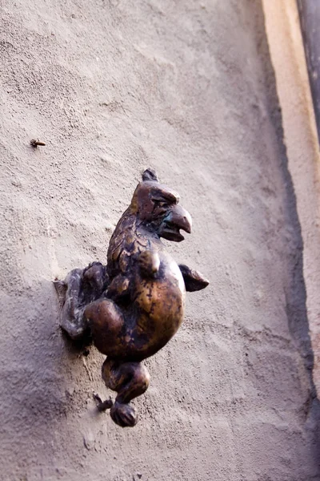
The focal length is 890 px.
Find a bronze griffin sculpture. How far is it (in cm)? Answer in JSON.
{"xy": [132, 294], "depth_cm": 56.1}
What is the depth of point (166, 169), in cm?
75.6
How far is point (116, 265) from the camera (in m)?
0.576
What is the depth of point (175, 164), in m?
0.770
